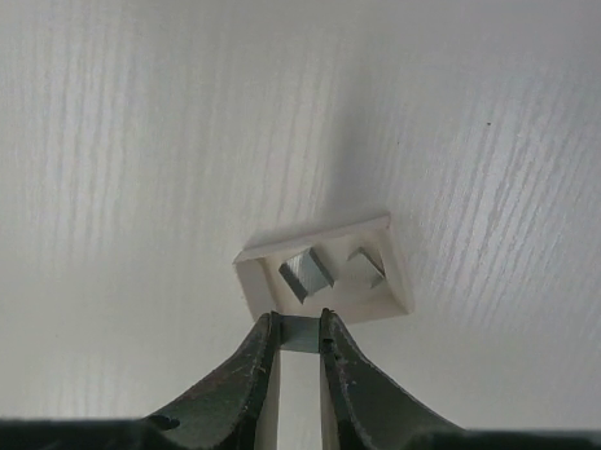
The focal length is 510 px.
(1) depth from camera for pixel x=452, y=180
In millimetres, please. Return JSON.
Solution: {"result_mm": 158}
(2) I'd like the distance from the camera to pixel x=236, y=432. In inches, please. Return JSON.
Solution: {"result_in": 2.6}
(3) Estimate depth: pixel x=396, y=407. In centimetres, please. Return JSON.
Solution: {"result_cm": 7.9}
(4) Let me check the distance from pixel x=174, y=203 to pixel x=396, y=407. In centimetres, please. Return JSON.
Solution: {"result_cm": 11.8}
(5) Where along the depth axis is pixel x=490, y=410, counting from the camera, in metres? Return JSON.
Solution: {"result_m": 0.179}
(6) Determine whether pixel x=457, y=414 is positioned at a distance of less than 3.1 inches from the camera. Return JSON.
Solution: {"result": false}
